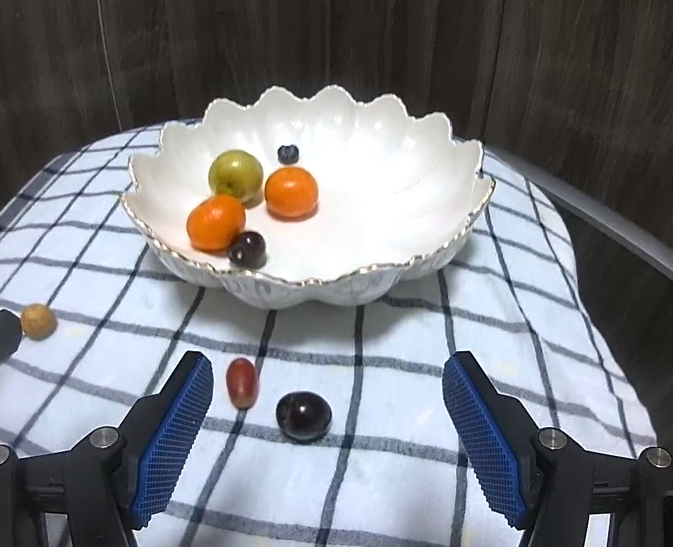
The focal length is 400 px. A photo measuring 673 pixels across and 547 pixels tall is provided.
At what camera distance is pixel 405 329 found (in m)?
0.259

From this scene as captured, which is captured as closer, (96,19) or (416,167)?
(416,167)

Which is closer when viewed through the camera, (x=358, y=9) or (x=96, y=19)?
(x=96, y=19)

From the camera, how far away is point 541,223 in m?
0.345

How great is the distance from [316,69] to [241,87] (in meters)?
0.174

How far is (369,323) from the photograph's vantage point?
0.264 meters

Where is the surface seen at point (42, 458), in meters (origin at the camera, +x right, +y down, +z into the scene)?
(-0.066, 0.044, 0.067)

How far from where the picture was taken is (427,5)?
1.712ft

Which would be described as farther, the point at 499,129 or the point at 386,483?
the point at 499,129

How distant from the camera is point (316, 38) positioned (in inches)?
28.21

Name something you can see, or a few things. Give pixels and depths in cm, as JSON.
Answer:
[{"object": "dark grape", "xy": [303, 416], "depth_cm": 19.1}, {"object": "small tan fruit", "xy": [37, 320], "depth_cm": 22.7}, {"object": "red grape", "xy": [242, 382], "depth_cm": 21.4}, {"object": "white scalloped bowl", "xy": [388, 187], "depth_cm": 36.8}]

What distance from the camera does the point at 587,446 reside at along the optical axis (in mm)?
182

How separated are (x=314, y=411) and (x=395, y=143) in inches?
10.94

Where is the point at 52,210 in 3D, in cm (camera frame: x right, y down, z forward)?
(-29.9, -6.1, 34.6)

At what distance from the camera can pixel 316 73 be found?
2.517ft

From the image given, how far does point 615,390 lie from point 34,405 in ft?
1.220

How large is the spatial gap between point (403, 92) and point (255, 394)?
61.0cm

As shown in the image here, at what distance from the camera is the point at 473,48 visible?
0.506 metres
